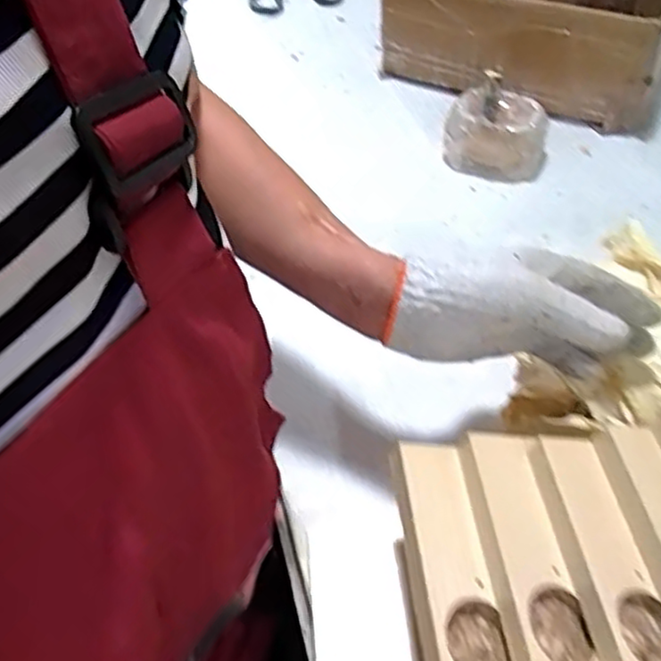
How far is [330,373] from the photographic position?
50.1 centimetres

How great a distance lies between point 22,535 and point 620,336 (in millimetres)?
281

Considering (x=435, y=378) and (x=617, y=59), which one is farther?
(x=617, y=59)

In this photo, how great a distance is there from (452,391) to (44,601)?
1.075 feet

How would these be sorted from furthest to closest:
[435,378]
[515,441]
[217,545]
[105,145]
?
[435,378] → [515,441] → [217,545] → [105,145]

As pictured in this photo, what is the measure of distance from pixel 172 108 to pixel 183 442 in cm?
10.6

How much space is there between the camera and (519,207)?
61.8 centimetres

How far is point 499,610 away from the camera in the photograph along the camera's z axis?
31.4cm

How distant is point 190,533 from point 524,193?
0.495m

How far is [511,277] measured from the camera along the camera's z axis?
0.335 m

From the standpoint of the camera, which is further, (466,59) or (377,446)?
(466,59)

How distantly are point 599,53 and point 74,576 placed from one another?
64.9 centimetres

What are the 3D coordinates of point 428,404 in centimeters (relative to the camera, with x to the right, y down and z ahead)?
(7.2, 5.2, 47.9)

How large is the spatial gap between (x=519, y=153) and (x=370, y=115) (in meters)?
0.203

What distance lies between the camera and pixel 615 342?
0.338 metres

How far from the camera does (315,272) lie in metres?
0.371

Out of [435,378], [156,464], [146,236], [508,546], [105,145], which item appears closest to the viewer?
[105,145]

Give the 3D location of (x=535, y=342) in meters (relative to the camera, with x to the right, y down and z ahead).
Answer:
(0.130, 0.008, 0.408)

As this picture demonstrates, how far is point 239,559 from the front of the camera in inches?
11.23

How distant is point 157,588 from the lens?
9.17 inches

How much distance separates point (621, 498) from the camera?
339mm

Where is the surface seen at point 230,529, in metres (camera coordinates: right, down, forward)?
(-0.037, 0.074, 0.267)

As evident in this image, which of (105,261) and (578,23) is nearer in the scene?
(105,261)
